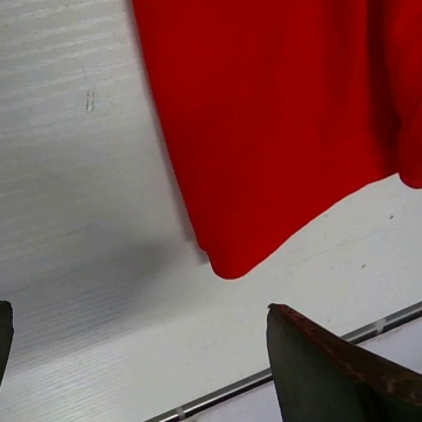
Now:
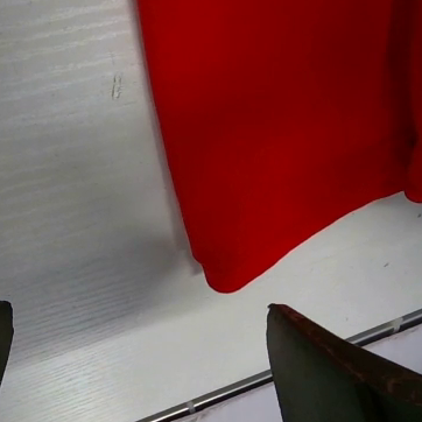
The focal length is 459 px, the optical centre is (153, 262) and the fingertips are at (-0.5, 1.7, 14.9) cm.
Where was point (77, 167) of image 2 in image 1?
[58, 176]
